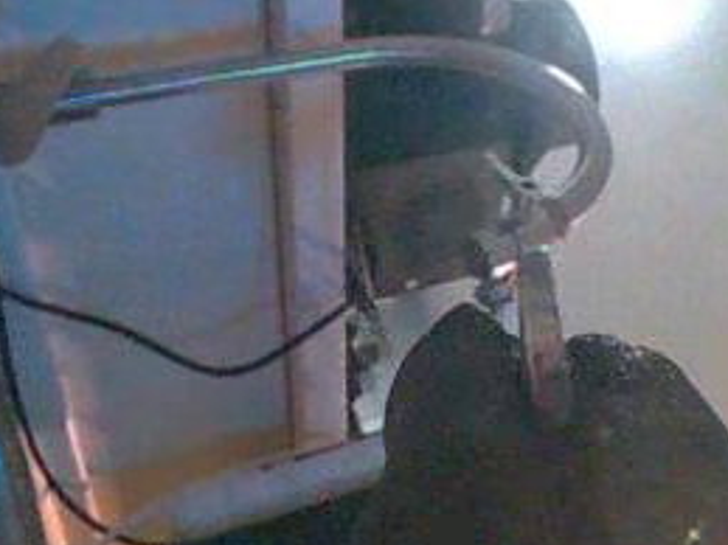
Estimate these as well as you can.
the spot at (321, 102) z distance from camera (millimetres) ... 675
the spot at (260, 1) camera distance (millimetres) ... 641
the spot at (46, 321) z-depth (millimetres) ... 718
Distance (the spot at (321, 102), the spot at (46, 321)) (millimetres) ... 221
